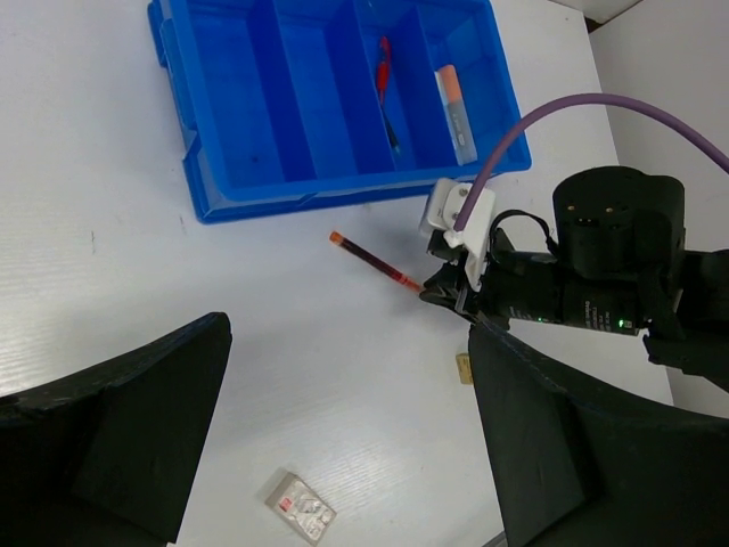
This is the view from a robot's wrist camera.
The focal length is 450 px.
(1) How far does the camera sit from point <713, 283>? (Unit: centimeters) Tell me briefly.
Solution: Looking through the camera, point <713, 283> is about 28 cm away.
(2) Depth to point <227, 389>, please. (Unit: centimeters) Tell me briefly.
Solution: Point <227, 389> appears at a camera distance of 36 cm.
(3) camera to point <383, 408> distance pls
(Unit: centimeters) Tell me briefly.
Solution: Measured from the camera, point <383, 408> is 44 cm away.
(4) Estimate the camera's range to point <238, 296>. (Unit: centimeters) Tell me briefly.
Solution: Looking through the camera, point <238, 296> is about 38 cm away.
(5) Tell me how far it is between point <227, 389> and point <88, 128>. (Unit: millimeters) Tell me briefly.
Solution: The direct distance between point <227, 389> and point <88, 128> works out to 225 mm.
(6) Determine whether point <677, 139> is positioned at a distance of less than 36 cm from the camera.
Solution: No
